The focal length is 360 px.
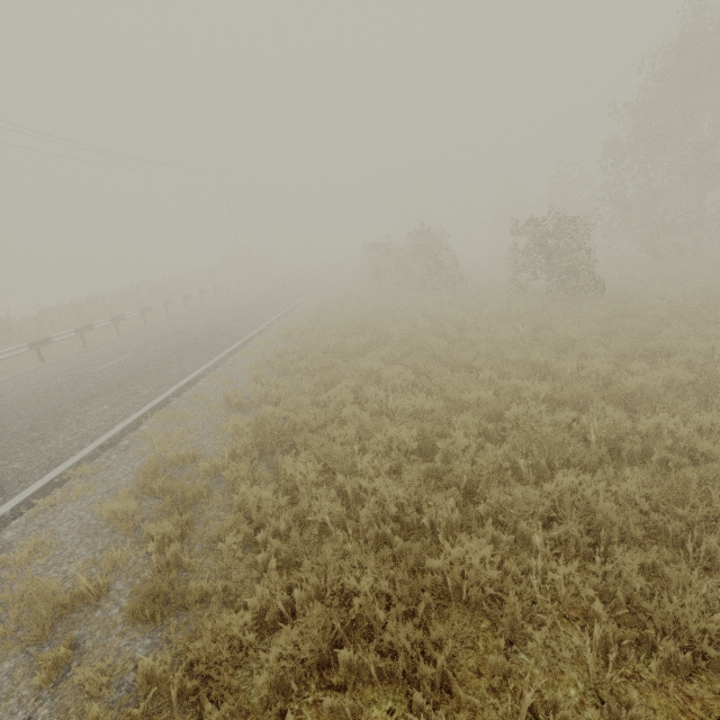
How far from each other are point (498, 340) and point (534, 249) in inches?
249

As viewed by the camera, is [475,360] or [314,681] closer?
[314,681]

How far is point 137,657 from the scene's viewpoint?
3344 millimetres

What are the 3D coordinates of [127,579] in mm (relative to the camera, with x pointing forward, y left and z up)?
(4133, 2667, -2525)

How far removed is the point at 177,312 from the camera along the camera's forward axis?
2248 centimetres

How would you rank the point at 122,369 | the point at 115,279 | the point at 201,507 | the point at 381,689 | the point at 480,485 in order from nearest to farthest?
1. the point at 381,689
2. the point at 480,485
3. the point at 201,507
4. the point at 122,369
5. the point at 115,279

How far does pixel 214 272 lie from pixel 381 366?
33847 mm

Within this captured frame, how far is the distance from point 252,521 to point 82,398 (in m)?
7.03

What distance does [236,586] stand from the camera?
4062 millimetres

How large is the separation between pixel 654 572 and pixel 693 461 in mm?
2325

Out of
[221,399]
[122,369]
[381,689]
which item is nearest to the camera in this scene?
[381,689]

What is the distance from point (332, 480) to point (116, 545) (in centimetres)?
295

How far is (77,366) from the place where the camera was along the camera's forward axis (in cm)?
1211

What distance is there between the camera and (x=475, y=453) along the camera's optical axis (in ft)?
19.1

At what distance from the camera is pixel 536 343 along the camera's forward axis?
31.7 ft

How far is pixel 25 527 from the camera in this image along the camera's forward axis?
514cm

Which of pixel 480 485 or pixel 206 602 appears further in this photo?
pixel 480 485

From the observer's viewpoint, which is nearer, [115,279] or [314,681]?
[314,681]

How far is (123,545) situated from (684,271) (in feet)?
70.9

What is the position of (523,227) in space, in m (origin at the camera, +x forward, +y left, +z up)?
(14.91, -6.78, 5.48)

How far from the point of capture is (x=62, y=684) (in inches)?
125
